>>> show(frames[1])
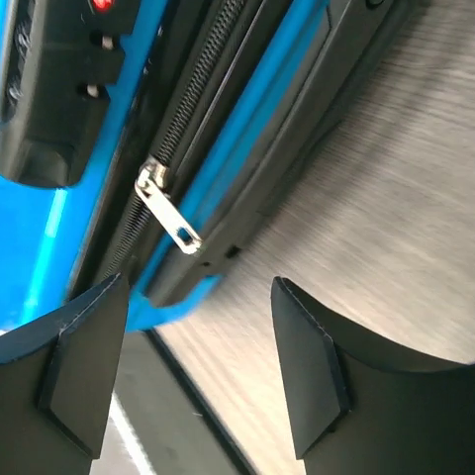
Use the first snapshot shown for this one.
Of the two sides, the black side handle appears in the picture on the left.
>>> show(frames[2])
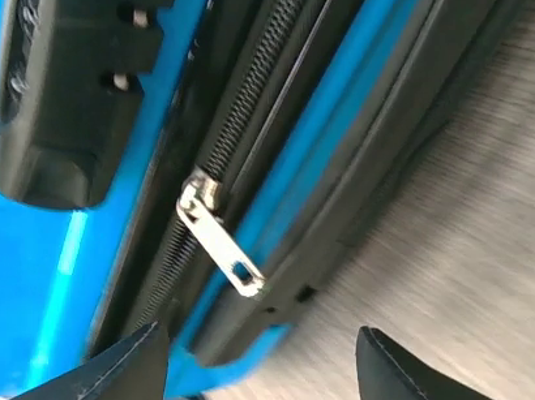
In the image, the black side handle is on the left.
